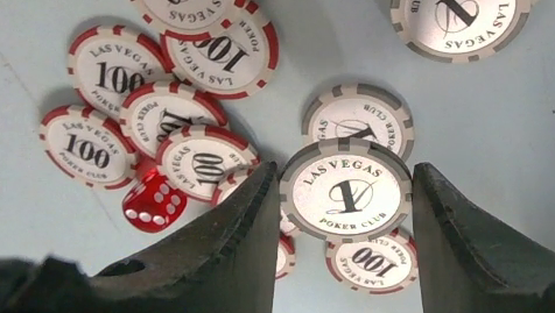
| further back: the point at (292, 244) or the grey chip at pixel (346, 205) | The point at (292, 244) |
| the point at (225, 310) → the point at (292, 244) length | 5 in |
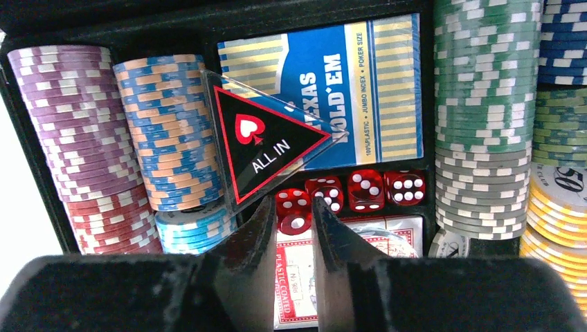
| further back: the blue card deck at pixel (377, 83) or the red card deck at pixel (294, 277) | The red card deck |
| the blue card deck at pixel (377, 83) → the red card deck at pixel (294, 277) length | 4 in |
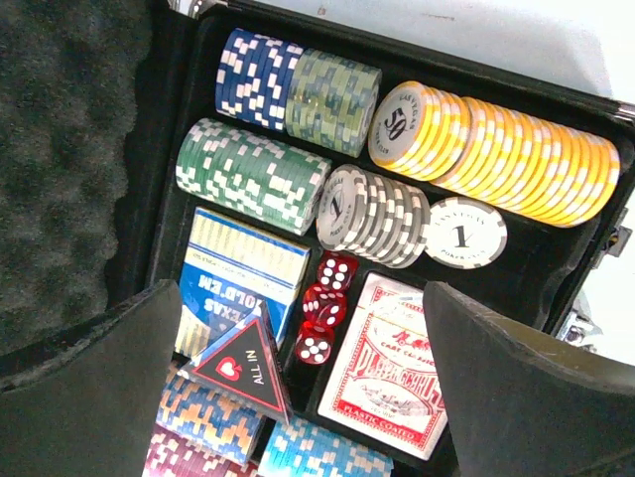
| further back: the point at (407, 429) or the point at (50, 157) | The point at (407, 429) |
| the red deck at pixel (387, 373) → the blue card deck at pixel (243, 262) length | 4 in |
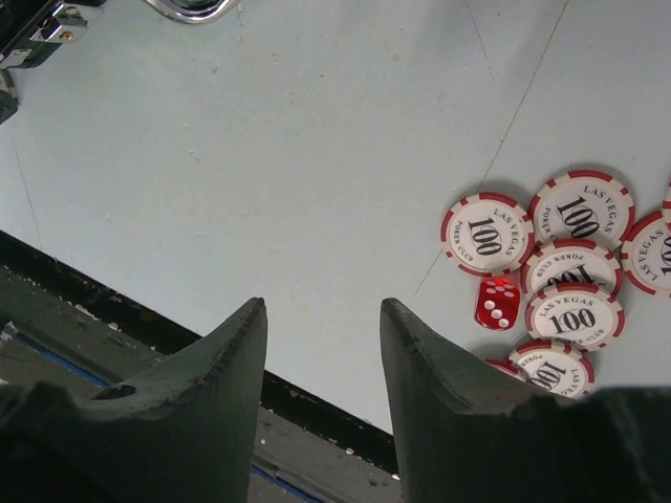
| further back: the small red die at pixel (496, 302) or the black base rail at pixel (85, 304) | The black base rail |
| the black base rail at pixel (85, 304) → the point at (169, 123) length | 6 in |
